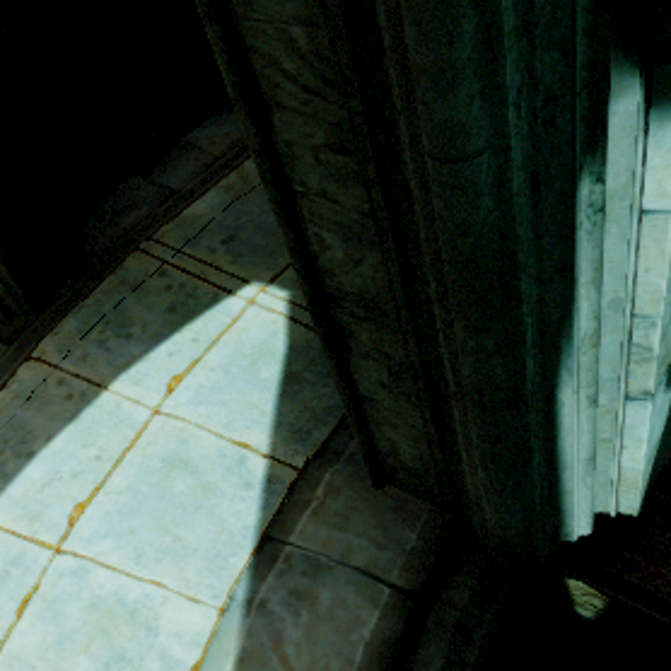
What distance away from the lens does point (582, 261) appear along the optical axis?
202cm

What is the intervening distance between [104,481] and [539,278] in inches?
99.7

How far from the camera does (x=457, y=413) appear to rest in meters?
2.40

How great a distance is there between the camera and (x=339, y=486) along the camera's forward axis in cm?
339

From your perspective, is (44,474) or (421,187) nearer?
(421,187)

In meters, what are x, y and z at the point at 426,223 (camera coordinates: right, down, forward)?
(0.21, -0.26, 1.84)

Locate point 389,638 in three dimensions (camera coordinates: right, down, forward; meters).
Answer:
(0.20, 1.15, 2.89)

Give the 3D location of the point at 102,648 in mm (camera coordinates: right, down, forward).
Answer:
(-980, 1311, 3108)

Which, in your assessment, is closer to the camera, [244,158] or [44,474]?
[44,474]

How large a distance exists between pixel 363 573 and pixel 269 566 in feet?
1.34

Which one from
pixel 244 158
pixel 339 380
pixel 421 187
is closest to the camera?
pixel 421 187

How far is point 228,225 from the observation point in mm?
4856

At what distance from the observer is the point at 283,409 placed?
3.76m

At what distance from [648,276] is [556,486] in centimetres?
91

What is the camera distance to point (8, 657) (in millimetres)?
3169

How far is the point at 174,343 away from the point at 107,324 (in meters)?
0.53

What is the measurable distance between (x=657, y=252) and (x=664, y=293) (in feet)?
0.51

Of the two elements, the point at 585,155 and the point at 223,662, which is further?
the point at 223,662

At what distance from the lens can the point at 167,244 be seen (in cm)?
487

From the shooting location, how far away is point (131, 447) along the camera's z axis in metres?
3.81

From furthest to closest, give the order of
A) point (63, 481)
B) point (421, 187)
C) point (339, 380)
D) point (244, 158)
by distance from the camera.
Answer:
point (244, 158)
point (63, 481)
point (339, 380)
point (421, 187)

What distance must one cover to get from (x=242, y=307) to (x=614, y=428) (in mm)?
2242

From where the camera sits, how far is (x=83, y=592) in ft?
10.8
